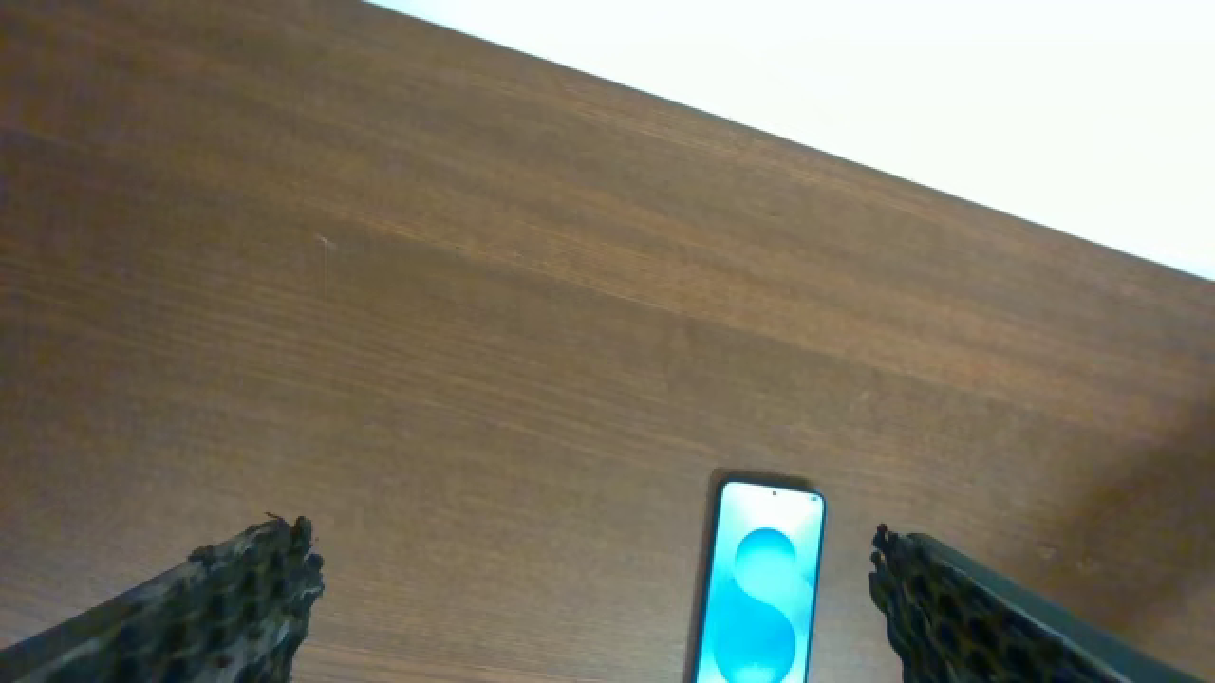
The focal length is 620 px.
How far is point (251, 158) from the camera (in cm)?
38.5
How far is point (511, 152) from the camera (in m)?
0.42
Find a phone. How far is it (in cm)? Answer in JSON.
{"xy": [769, 518], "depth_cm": 41.1}
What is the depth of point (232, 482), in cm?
36.0
